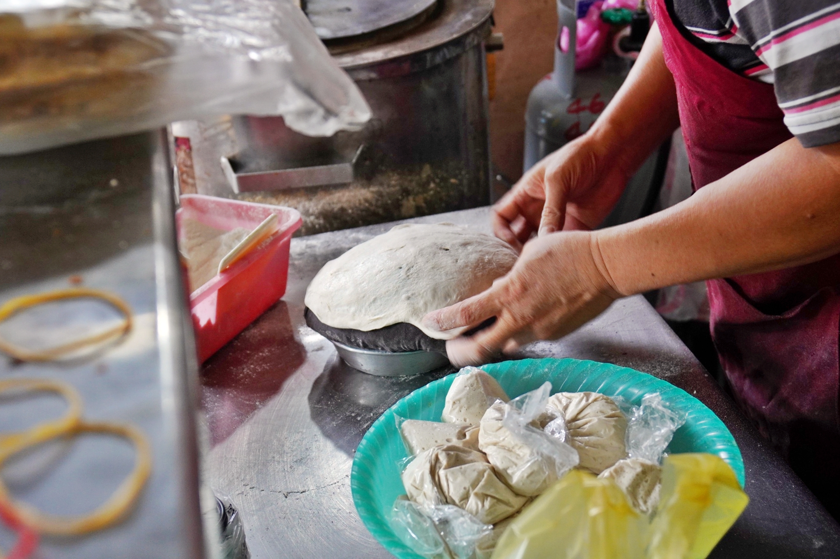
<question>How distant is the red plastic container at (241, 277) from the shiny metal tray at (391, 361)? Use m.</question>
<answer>0.215</answer>
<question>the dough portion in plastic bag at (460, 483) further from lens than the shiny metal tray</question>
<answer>Nope.</answer>
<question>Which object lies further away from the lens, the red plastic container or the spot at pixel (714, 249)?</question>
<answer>red plastic container</answer>
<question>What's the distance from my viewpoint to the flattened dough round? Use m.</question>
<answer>1.020</answer>
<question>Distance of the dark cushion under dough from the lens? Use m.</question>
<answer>0.997</answer>
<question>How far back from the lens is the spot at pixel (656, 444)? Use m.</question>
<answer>0.822</answer>
